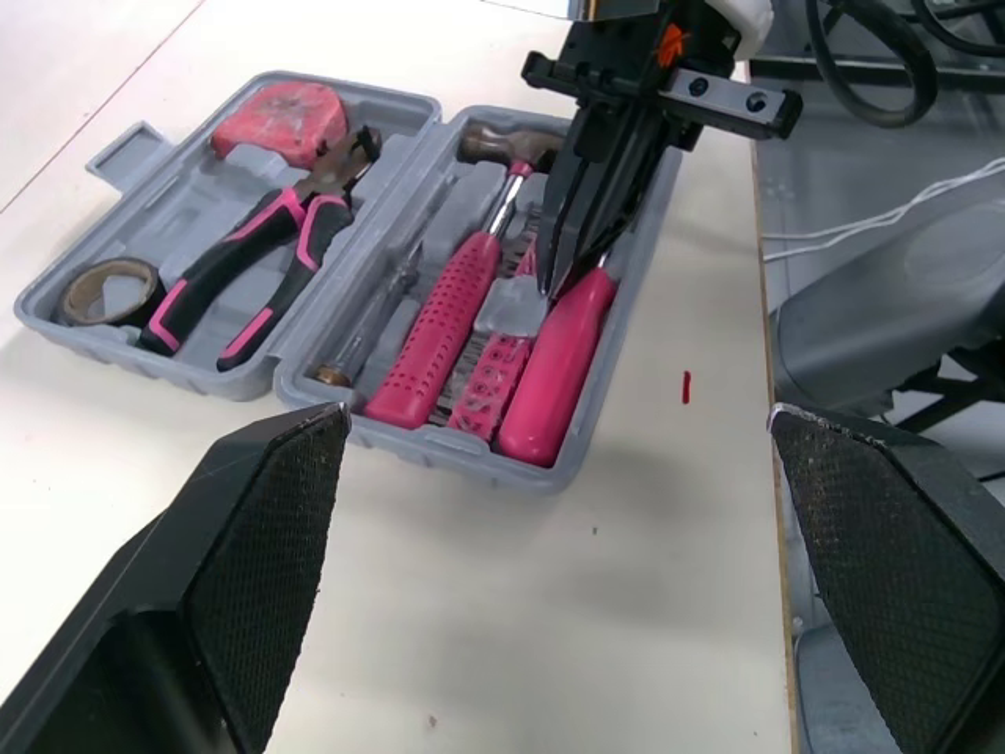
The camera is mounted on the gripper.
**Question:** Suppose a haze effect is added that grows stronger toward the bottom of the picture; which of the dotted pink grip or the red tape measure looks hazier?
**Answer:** the dotted pink grip

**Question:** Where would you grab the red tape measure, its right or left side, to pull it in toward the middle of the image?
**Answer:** right

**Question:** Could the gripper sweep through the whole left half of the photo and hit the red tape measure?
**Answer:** yes

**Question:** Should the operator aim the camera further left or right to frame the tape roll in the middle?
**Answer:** left

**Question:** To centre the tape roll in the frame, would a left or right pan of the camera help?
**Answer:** left

